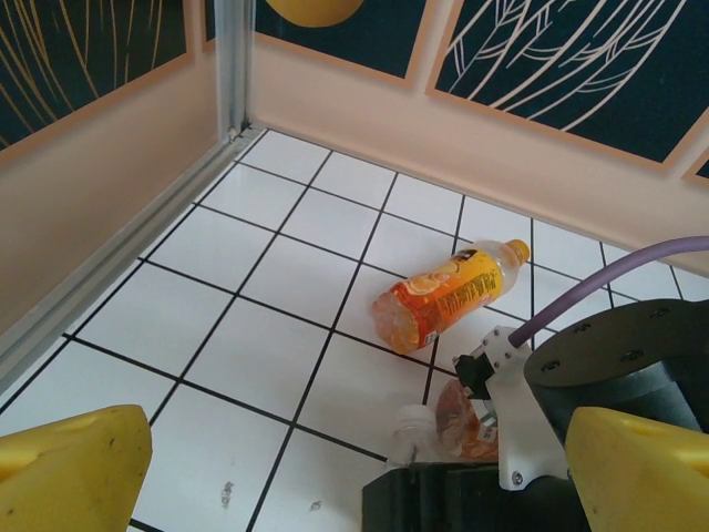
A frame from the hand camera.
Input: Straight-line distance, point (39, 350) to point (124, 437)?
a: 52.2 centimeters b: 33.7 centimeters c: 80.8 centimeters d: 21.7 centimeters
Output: b
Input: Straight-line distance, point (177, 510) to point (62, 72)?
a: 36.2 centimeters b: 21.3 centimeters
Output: a
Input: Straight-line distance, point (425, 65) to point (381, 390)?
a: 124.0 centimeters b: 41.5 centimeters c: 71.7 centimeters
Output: b
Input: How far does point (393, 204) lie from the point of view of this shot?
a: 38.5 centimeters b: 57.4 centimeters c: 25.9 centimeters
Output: b
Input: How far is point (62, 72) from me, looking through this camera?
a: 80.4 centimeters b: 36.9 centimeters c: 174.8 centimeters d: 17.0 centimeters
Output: b
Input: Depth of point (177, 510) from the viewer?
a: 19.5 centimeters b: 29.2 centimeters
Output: b
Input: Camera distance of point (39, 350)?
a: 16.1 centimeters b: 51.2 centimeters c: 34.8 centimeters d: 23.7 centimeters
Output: c
